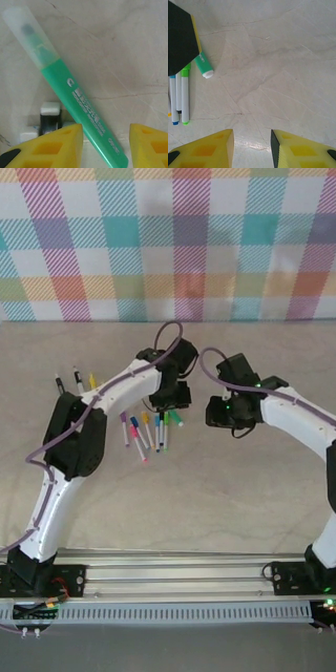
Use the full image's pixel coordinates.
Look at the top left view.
<question>If the jaws kept going straight ahead, would they pass within 30 mm of the frosted cap at column 29, row 36?</question>
<answer>No</answer>
<question>Looking at this wrist-camera photo, should the end effector go up or down to be pointed right at the green pen at column 79, row 104? Answer in a sentence.</question>
<answer>The answer is up.</answer>
<question>What's the sideways correction so the jaws line up with the green pen at column 79, row 104? Answer in a sentence.</question>
<answer>It comes to 17 mm to the left.</answer>
<question>Is the frosted cap at column 29, row 36 beyond where the jaws end up after a 20 mm advance along their pointing direction?</question>
<answer>Yes</answer>
<question>What distance along the pointing axis separates the jaws from the green pen at column 79, row 104? Tell me briefly.</question>
<answer>Roughly 13 mm.</answer>
